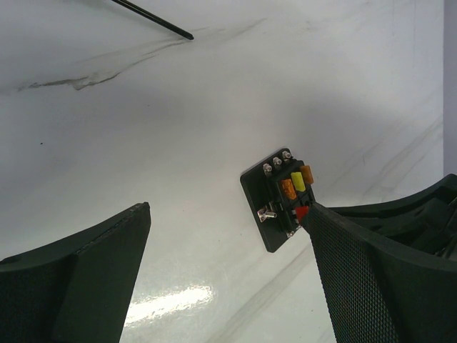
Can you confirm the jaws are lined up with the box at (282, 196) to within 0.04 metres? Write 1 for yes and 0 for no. 0
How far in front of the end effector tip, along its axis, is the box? Roughly 0.066 metres
